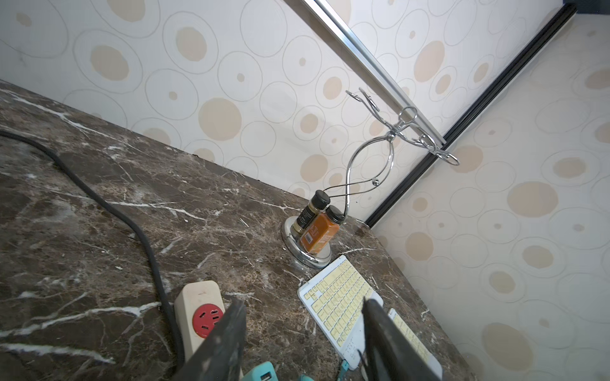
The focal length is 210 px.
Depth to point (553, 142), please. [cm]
63.8 cm
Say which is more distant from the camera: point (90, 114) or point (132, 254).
point (90, 114)
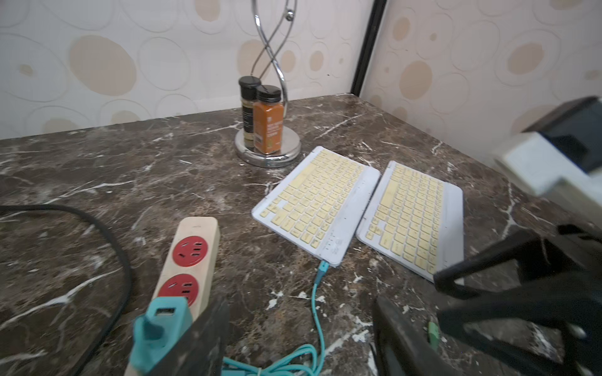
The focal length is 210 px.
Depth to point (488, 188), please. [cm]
45.3 cm
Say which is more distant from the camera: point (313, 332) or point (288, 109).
point (288, 109)
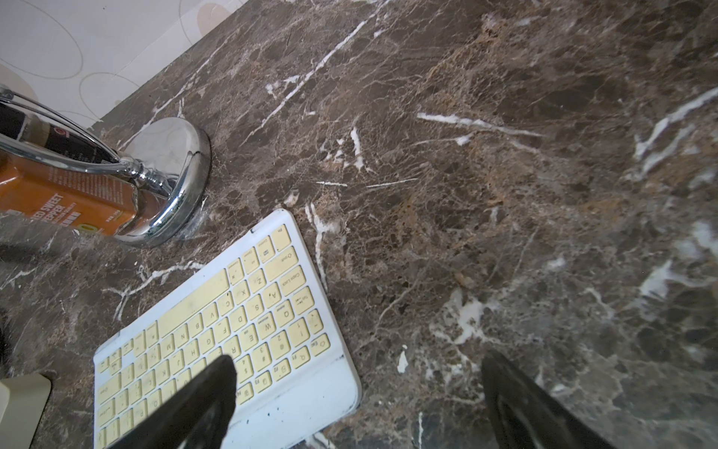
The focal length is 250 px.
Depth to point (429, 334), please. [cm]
15.0 cm
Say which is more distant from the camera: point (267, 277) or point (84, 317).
point (84, 317)
